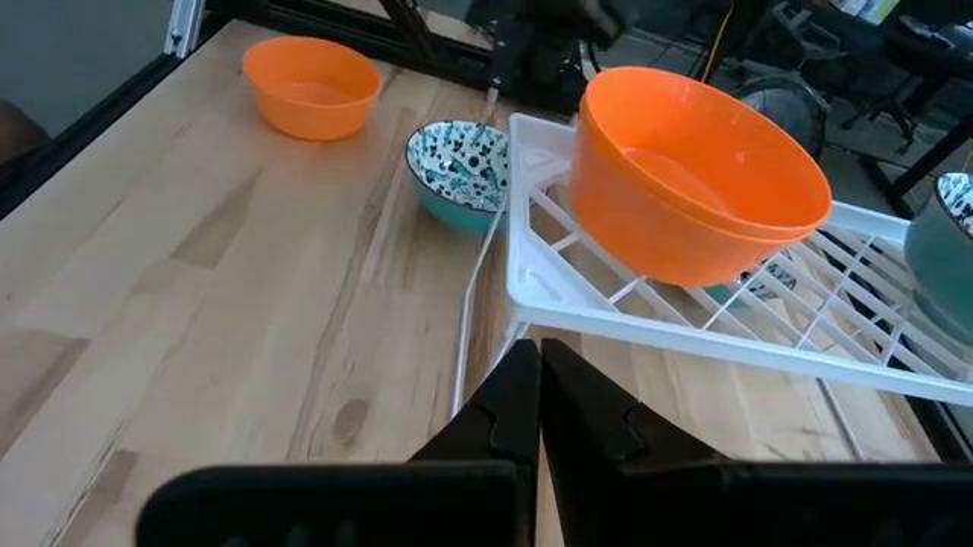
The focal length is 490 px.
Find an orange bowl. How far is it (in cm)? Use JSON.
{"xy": [745, 204], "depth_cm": 24.6}
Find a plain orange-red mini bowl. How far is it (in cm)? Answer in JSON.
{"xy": [315, 81], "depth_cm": 50.6}
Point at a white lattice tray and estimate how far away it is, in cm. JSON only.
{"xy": [849, 341], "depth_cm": 23.7}
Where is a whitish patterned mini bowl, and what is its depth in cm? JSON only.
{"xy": [458, 158], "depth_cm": 45.5}
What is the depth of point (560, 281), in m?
0.215
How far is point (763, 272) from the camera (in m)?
0.262
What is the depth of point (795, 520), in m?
0.035
